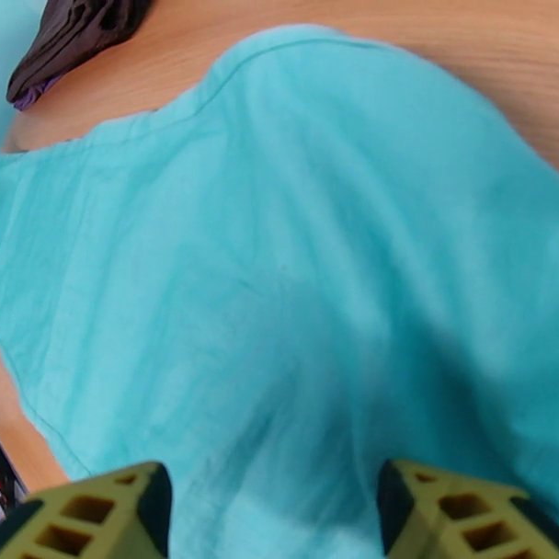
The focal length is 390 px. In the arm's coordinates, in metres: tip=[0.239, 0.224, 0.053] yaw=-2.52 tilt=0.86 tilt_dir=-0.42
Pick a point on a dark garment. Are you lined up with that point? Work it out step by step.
Dark garment: pixel (77, 29)
Spot straight below the gripper: (331, 460)
Gap right in the image ≈ -0.208 m
Gap up in the image ≈ 0.324 m
Image right, in the arm's axes = (cos(yaw), sin(yaw)) = (cos(-2.52), sin(-2.52)) = (-0.813, -0.582)
Image up, in the arm's axes = (-sin(yaw), cos(yaw)) = (0.582, -0.813)
Move = gap right · image right + gap up · image up = -0.208 · (-0.813, -0.582) + 0.324 · (0.582, -0.813) = (0.358, -0.142) m
Goal = tip + move = (0.239, 0.224) + (0.358, -0.142) = (0.597, 0.082) m
Distance to move = √(0.358² + (-0.142)²) = 0.385 m
Lined up (within 0.02 m)? 0.385 ≥ 0.02, so no
